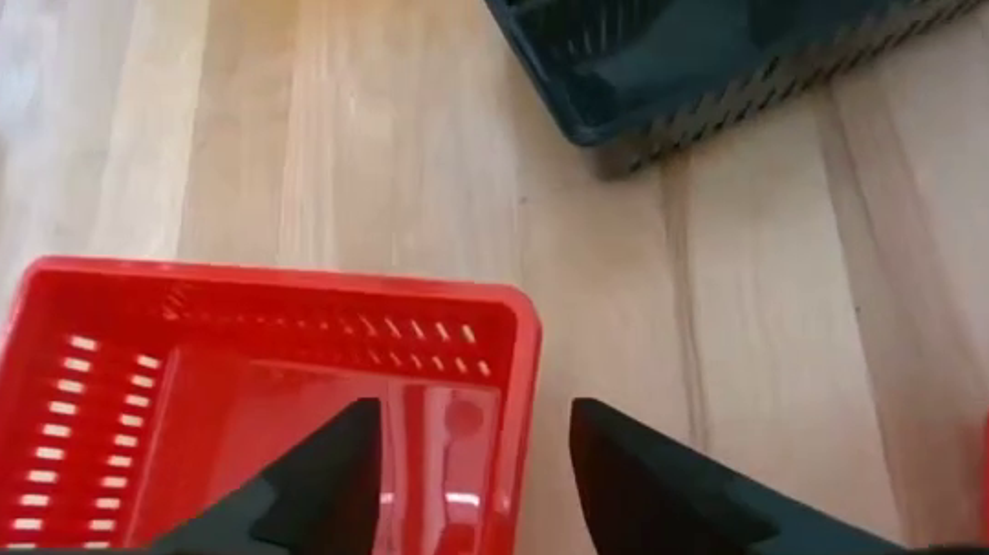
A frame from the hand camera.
**Question:** Counting pixel columns from the left edge, does the red basket at (173, 369) come before the middle column?
**Answer:** Yes.

**Question:** Suppose the image is cut down the middle and the two halves trade places. Would the part of the red basket at (173, 369) then sit in the left-hand half?
**Answer:** No.

